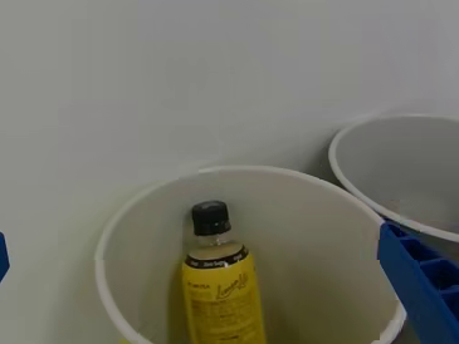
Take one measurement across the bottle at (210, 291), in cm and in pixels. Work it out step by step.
True size ≈ 5.9 cm
Opposite edges: (183, 295), (257, 285)
Size in pixels = sqrt((257 - 183)^2 + (295 - 285)^2) = 75 px
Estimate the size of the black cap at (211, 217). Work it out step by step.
True size ≈ 3.0 cm
Opposite edges: (192, 220), (228, 215)
Size in pixels = sqrt((228 - 192)^2 + (220 - 215)^2) = 36 px
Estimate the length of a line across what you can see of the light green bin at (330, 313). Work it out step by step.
True size ≈ 15.2 cm
Opposite edges: (121, 333), (396, 333)
Size in pixels = 396 - 121 = 275 px
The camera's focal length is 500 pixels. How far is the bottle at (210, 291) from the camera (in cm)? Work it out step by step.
Distance = focal length * true size / size in pixels = 500 * 5.9 / 75 = 39.3 cm
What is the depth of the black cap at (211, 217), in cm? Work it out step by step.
Distance = focal length * true size / size in pixels = 500 * 3.0 / 36 = 41.7 cm
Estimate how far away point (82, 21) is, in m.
0.336
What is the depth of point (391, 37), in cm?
47.7
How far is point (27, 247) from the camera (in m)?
0.369
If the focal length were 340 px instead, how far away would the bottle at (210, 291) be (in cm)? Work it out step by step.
Distance = focal length * true size / size in pixels = 340 * 5.9 / 75 = 26.7 cm
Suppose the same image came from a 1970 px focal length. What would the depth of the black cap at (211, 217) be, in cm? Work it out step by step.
Distance = focal length * true size / size in pixels = 1970 * 3.0 / 36 = 164.2 cm
